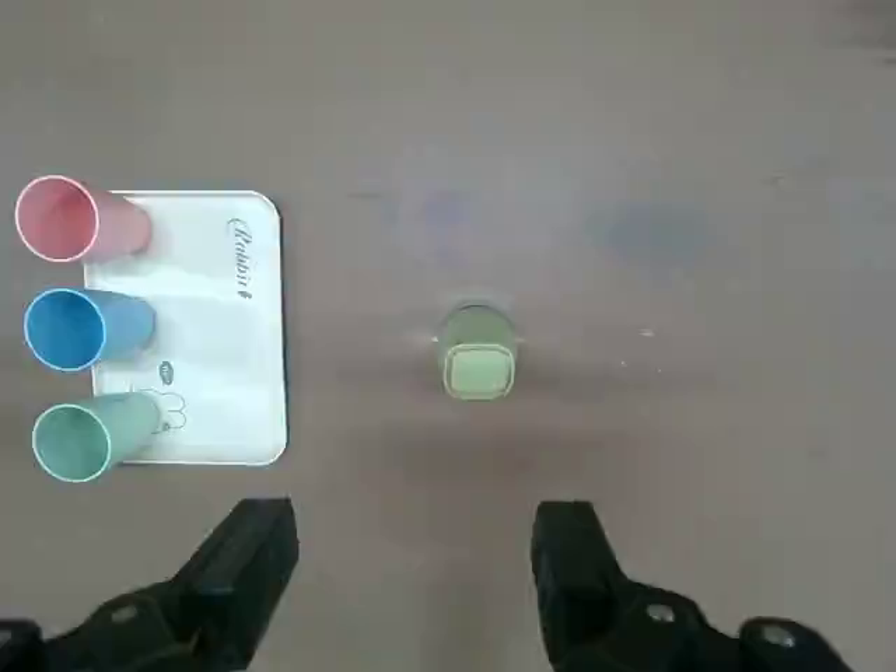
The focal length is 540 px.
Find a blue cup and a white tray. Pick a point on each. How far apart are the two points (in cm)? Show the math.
Blue cup: at (76, 328), depth ~ 55.6 cm
White tray: at (206, 273), depth ~ 59.7 cm
Gap across the image ~ 13.2 cm
Depth gap = 59.7 - 55.6 = 4.1 cm
Total distance = sqrt(gap across the image**2 + depth gap**2) = sqrt(13.2**2 + 4.1**2) = 13.8 cm
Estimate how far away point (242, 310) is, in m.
0.601
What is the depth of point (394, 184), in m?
0.578
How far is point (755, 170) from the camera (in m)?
0.564
